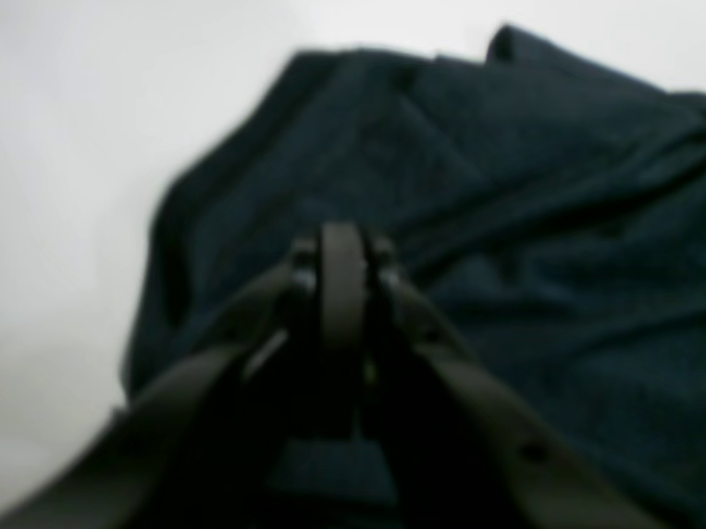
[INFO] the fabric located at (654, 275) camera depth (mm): 225
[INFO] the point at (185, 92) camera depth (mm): 187
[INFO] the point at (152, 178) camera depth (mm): 173
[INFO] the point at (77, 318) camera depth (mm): 151
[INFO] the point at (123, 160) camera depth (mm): 172
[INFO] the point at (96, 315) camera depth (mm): 153
